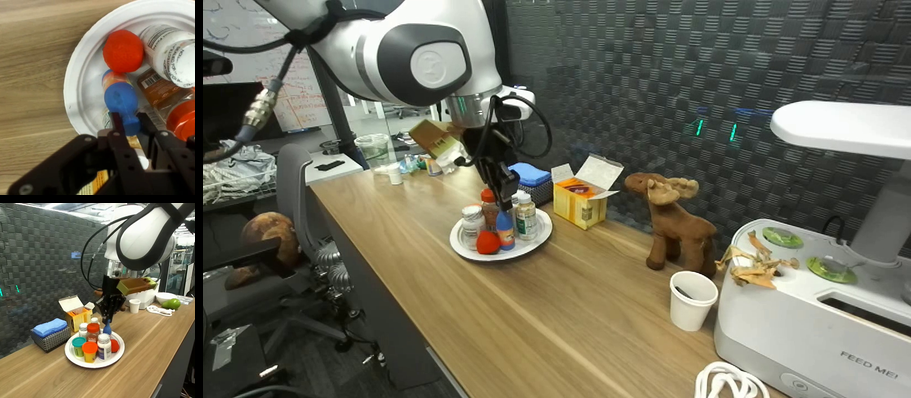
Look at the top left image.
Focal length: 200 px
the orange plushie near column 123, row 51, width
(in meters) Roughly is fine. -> The orange plushie near column 123, row 51 measures 0.04m across.
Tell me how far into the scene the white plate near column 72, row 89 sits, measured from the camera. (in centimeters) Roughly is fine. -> Looking through the camera, the white plate near column 72, row 89 is about 24cm away.
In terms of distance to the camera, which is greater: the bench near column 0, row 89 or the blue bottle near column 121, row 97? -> In this photo, of the bench near column 0, row 89 and the blue bottle near column 121, row 97, the more distant one is the bench.
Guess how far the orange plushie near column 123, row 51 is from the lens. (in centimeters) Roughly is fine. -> The orange plushie near column 123, row 51 lies at roughly 20cm from the camera.
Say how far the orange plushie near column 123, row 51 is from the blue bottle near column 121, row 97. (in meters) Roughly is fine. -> The direct distance between the orange plushie near column 123, row 51 and the blue bottle near column 121, row 97 works out to 0.05m.
